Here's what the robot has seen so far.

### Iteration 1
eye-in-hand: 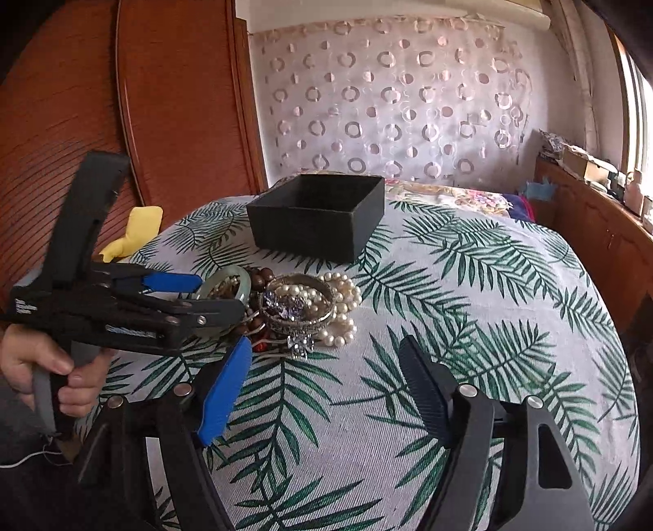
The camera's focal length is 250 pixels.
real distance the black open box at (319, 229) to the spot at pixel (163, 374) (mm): 194
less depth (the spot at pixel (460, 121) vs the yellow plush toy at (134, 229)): yellow plush toy at (134, 229)

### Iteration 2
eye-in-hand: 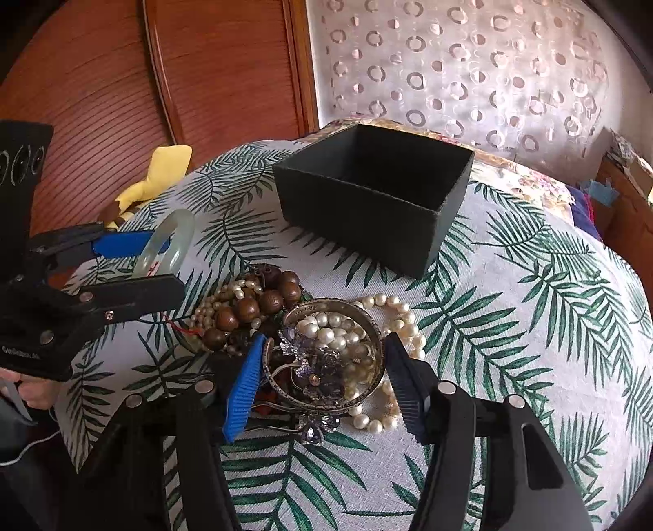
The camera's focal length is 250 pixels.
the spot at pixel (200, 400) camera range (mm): 67
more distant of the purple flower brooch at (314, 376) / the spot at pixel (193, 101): spot at pixel (193, 101)
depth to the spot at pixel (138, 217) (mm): 276
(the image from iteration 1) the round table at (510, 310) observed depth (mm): 175
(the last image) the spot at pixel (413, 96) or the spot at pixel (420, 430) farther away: spot at pixel (413, 96)
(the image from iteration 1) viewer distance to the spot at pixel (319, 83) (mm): 1663
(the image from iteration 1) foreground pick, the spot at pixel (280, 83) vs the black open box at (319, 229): black open box at (319, 229)
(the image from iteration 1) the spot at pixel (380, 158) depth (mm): 1917
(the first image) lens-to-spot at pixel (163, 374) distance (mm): 161
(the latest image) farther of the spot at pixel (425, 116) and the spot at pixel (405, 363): spot at pixel (425, 116)
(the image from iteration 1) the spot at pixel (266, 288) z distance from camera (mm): 192
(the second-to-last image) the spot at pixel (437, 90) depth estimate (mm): 1396
